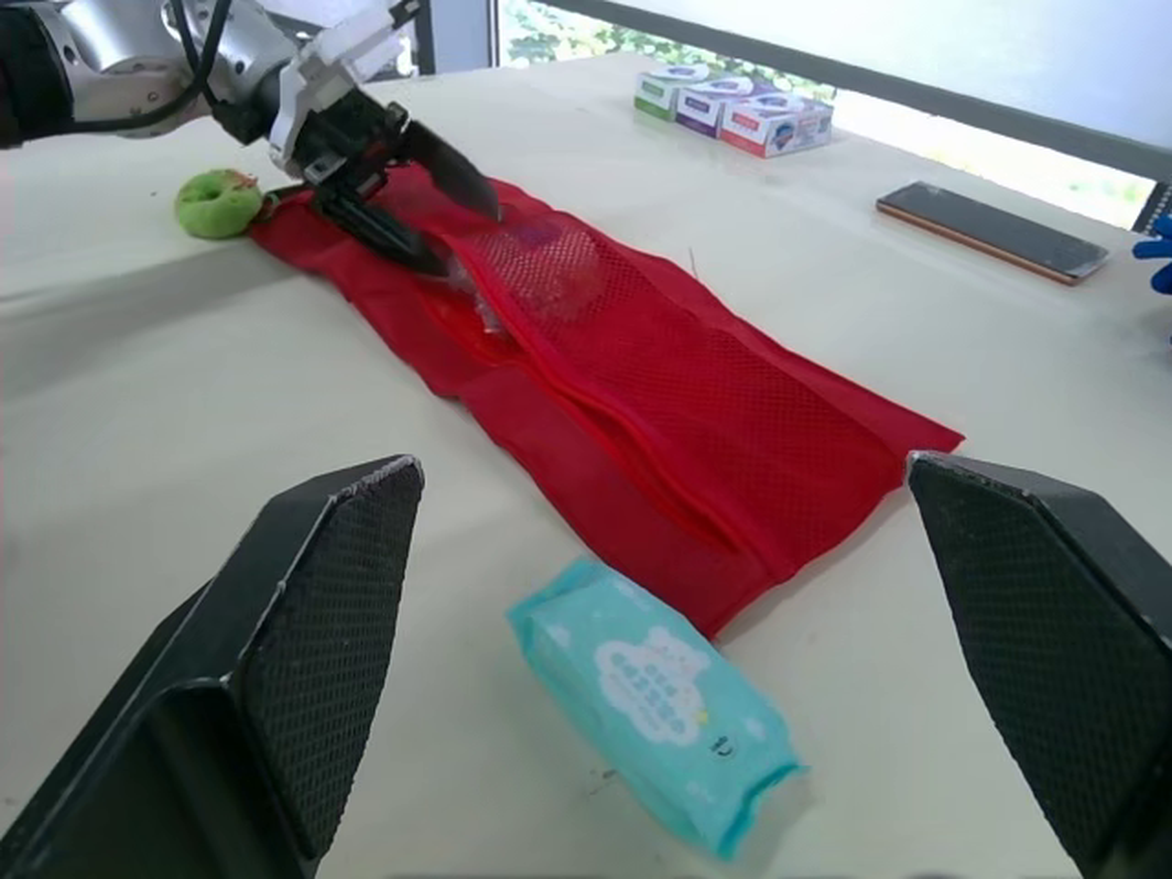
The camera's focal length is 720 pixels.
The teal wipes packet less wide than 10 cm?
yes
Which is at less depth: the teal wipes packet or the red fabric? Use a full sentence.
The nearer to the camera, of the teal wipes packet and the red fabric, is the teal wipes packet.
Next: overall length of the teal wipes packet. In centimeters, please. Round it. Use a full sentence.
Physically, the teal wipes packet is about 9 cm in length.
